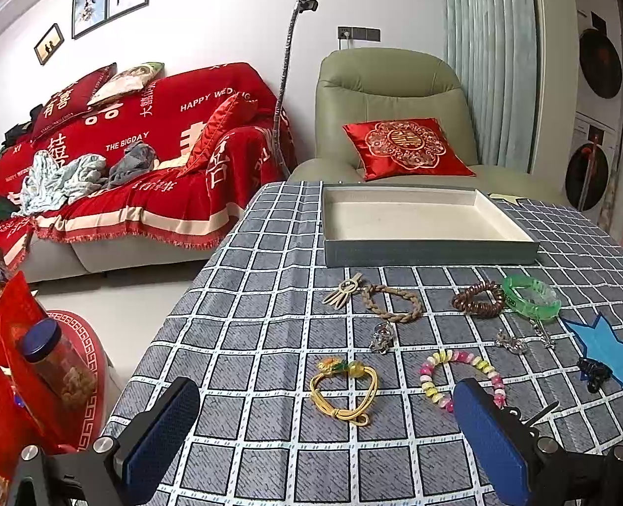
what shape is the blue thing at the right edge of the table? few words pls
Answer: Star-shaped
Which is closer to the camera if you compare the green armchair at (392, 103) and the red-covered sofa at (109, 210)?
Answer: red-covered sofa
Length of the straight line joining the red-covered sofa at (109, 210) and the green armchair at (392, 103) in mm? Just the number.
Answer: 1305
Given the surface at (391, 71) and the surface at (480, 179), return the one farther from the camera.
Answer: surface at (391, 71)
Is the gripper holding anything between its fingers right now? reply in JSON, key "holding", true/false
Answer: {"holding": false}
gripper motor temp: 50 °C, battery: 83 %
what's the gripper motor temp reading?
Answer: 50 °C
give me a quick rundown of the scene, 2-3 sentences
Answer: A table with a grey and white checked cloth holds several bracelets or hair ties, small metallic charms and an open shallow tray. Behind it are a green armchair with a red cushion and a sofa draped in red fabric with clothes on it. Two gripper fingers with blue pads reach in from the bottom of the view.
